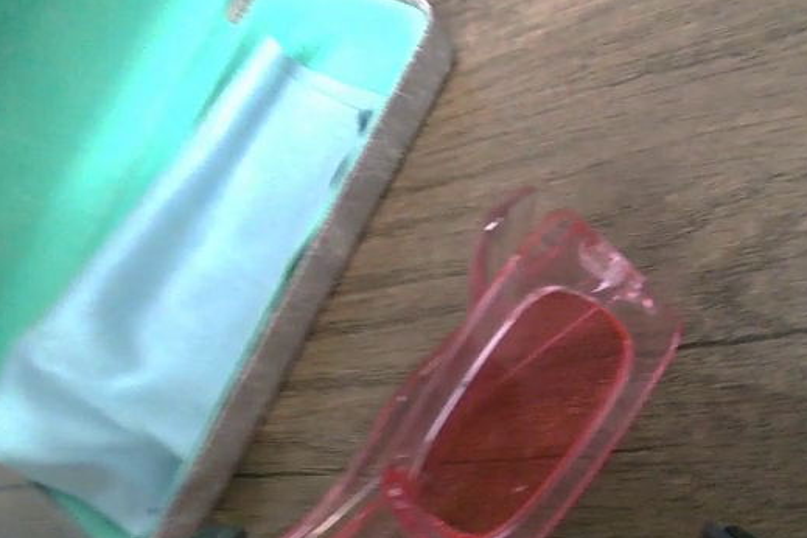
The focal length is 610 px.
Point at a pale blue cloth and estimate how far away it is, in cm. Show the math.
Pixel: (104, 398)
Edge pixels: (55, 487), (291, 60)
Size in the image = sqrt((291 - 55)^2 + (487 - 60)^2) = 488 px
Actual size ≈ 13.3 cm
Depth = focal length * actual size / size in the image = 610 * 13.3 / 488 = 16.6 cm
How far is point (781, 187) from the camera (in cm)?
12.2
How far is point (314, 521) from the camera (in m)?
0.149
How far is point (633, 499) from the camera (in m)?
0.122
